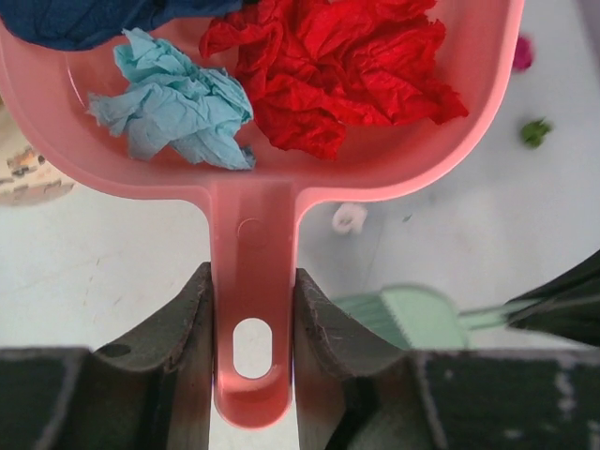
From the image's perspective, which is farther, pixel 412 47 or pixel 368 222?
pixel 368 222

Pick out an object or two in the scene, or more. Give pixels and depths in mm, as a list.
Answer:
- pink dustpan (258, 226): 119 mm

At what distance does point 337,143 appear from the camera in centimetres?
12.8

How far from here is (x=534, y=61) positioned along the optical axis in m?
0.600

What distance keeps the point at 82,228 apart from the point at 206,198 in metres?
0.374

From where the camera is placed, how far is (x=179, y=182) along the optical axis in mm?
115

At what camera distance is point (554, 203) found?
1.938ft

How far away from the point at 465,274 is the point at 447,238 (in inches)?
2.06

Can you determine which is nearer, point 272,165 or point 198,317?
point 198,317

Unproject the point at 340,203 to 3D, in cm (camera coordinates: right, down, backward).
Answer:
(4.9, -2.6, -50.6)

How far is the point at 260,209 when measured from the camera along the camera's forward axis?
118 mm

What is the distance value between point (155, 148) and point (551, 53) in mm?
669

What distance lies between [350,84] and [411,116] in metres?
0.021

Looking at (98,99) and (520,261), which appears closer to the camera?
(98,99)

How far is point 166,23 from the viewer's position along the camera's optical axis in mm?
127

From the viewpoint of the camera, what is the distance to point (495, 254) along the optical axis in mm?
560

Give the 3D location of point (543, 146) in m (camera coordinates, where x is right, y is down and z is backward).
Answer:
(0.338, -0.109, -0.593)

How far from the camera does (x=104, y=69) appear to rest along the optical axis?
0.421ft
